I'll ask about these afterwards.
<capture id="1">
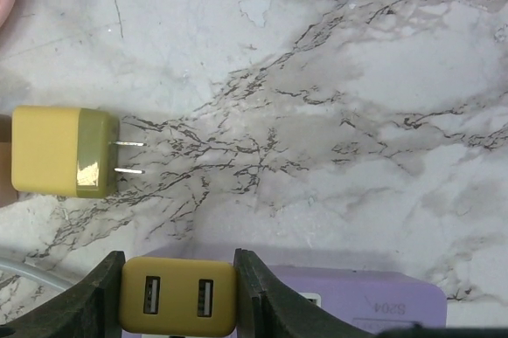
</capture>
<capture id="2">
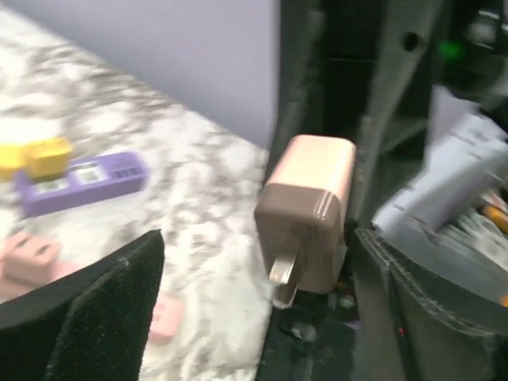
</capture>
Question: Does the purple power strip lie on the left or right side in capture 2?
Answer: left

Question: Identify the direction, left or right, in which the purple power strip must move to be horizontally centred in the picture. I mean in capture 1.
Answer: left

